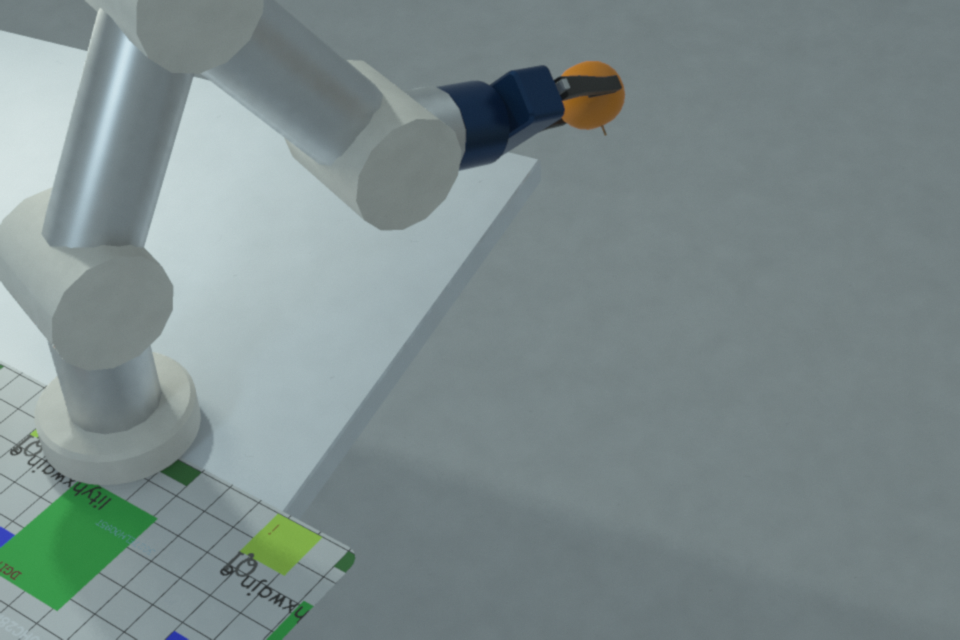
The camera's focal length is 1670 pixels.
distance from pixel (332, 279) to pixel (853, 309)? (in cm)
137
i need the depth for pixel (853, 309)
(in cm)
271
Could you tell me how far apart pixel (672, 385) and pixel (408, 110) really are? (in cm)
134
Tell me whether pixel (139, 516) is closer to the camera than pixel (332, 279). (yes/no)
yes
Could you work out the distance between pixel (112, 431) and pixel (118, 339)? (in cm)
11
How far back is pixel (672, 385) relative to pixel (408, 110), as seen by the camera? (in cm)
127
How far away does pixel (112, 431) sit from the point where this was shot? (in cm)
137
